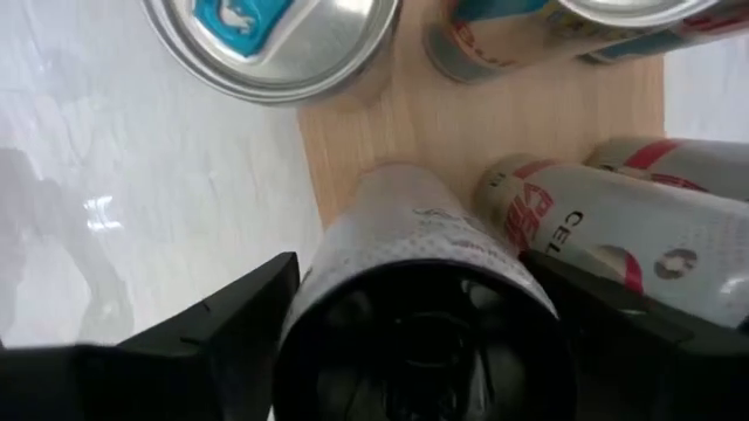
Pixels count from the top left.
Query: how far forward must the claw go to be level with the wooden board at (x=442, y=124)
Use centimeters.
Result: Approximately 11.0 cm.
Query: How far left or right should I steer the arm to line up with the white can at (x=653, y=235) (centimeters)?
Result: 5.7 cm right, roughly.
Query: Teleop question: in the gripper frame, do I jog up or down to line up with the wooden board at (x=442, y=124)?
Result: Move the gripper up.
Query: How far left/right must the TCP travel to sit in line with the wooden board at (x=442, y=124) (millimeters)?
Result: 28 mm right, approximately.
